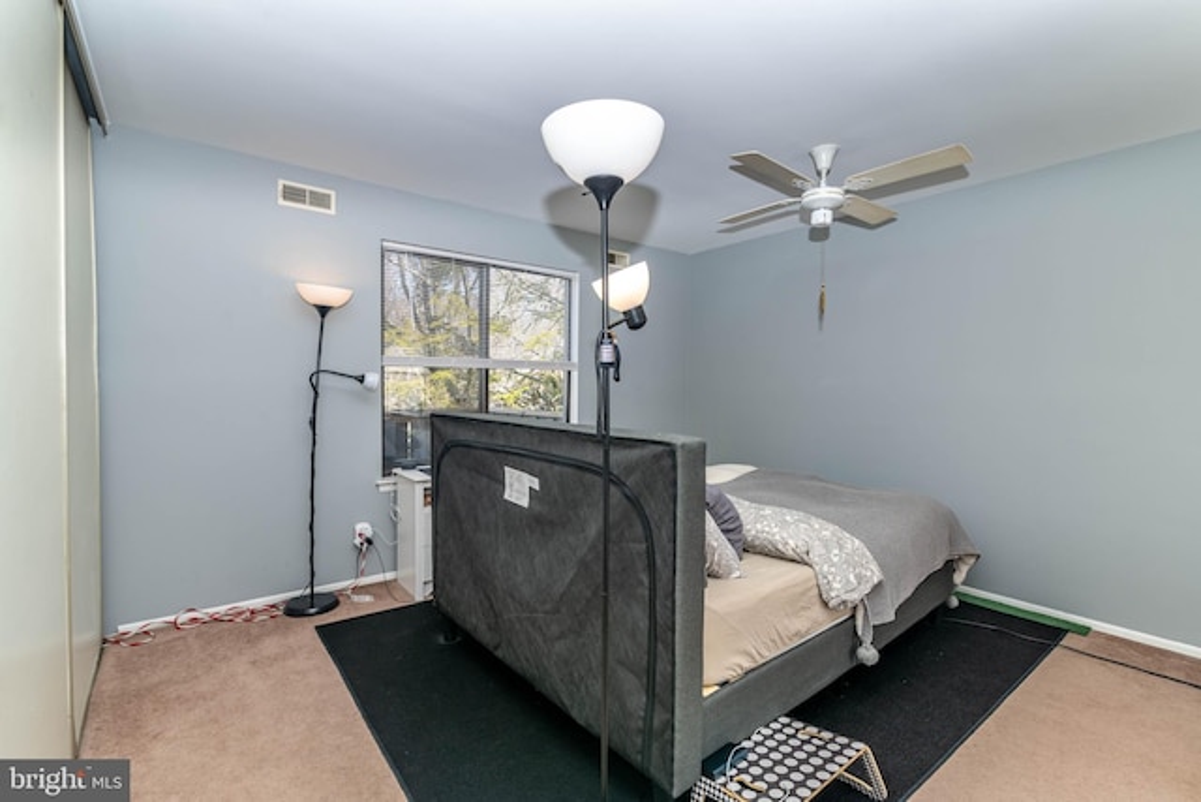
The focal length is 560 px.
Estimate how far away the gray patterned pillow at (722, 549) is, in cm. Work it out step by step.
Edge pixels: (710, 513), (710, 577)
Actual size ≈ 22.0 cm
Apparent size = 577 - 513 = 64 px
Depth = focal length · actual size / apparent size = 560 · 22.0 / 64 = 192.5 cm
